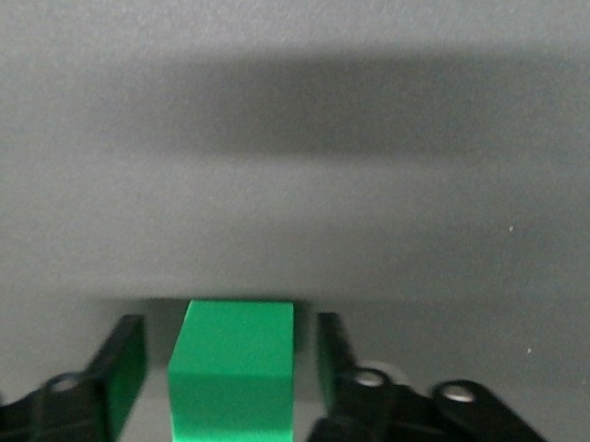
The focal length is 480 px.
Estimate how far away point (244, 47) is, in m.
0.131
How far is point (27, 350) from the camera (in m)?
0.167
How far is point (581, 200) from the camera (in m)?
0.138
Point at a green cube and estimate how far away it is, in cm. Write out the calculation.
Position in the image: (231, 401)
Opposite edges: (168, 384), (293, 384)
Apparent size = 293 - 168 = 125 px
Actual size ≈ 3.3 cm
Depth = focal length * actual size / apparent size = 480 * 3.3 / 125 = 12.7 cm
